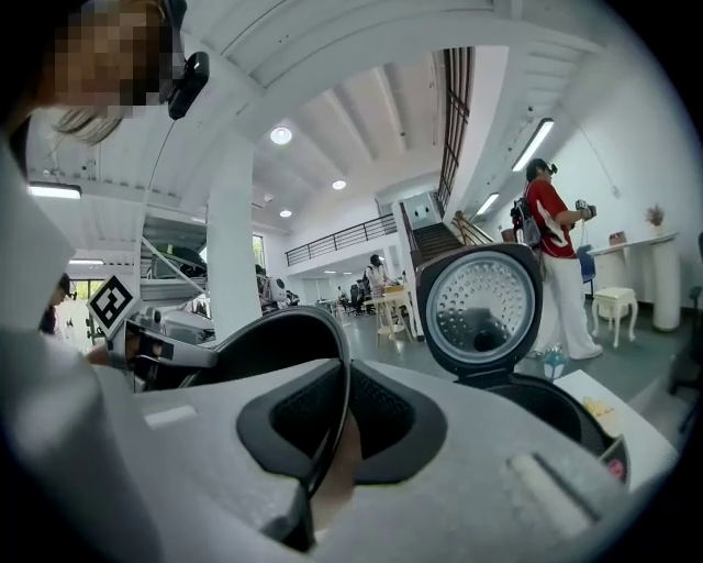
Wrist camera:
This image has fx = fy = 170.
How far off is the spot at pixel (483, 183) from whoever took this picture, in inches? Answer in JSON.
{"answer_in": 93.1}
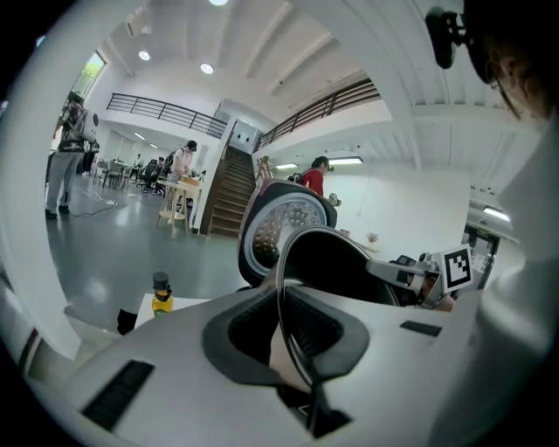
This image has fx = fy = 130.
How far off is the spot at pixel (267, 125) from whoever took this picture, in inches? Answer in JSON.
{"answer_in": 196.3}
